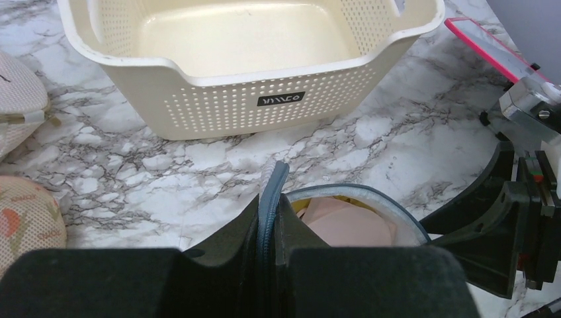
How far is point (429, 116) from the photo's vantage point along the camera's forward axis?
494mm

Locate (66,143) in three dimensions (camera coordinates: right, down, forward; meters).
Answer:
(-0.299, -0.027, 0.391)

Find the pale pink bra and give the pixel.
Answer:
(344, 222)

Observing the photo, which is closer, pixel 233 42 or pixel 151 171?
pixel 151 171

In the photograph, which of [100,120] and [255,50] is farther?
[255,50]

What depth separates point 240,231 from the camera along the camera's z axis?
0.300ft

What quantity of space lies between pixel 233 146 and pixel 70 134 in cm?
22.6

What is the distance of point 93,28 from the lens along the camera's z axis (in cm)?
28.3

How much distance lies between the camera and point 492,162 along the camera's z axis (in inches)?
9.98

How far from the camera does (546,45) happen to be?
0.57m

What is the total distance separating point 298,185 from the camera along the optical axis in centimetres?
42.0

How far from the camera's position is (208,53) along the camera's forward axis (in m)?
0.46

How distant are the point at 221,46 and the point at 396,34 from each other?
0.29 meters

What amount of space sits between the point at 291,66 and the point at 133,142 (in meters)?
0.27

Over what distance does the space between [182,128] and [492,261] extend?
353mm

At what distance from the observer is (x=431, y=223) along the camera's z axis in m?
0.30

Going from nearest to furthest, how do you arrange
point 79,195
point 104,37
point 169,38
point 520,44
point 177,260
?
point 177,260, point 104,37, point 79,195, point 169,38, point 520,44

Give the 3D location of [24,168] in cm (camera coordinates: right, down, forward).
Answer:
(-34.0, 0.8, 37.3)
